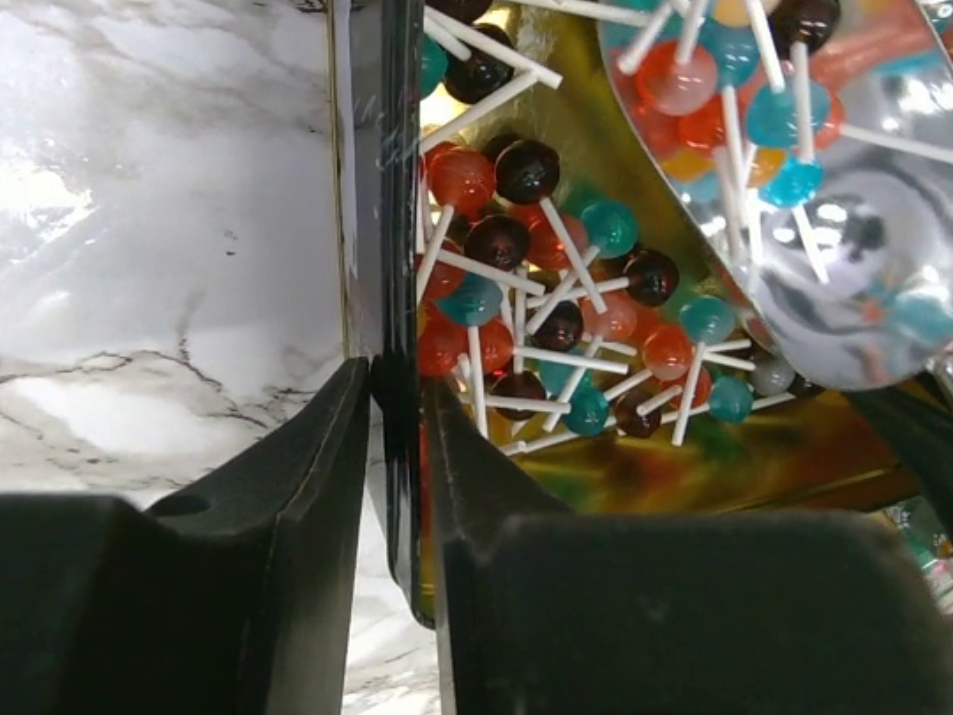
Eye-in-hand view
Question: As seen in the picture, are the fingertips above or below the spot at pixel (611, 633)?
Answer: Above

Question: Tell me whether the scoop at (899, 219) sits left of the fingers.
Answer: No

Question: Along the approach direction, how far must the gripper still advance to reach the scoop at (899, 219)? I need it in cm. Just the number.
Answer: 2.8

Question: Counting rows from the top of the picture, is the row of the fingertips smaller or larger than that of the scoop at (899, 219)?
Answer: Larger

